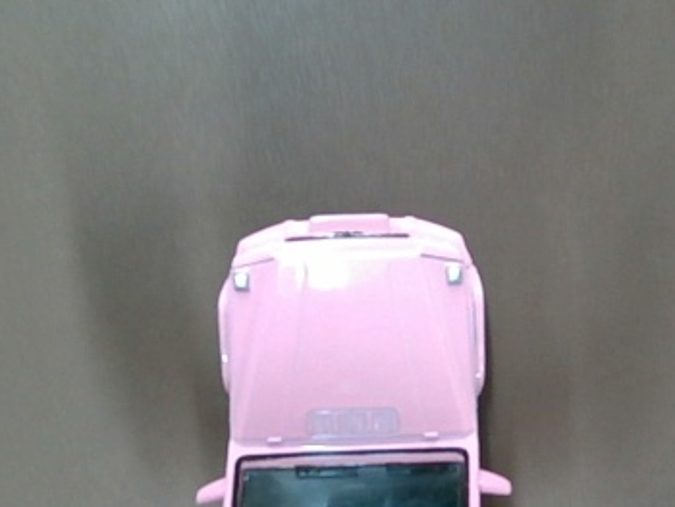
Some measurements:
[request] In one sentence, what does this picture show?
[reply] A pink toy car that looks like a jeep or SUV is seen from above on a plain grey-brown surface.
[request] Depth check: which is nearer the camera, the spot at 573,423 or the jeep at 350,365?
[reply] The jeep at 350,365.
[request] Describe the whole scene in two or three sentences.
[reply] A shiny pink toy vehicle sits at the bottom of the view, with its hood, dark windshield and side mirrors visible from above. The rear of the vehicle is cut off by the bottom edge. The surface around it is a plain, dull grey-brown with soft shadows and nothing else on it.
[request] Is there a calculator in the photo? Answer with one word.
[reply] No
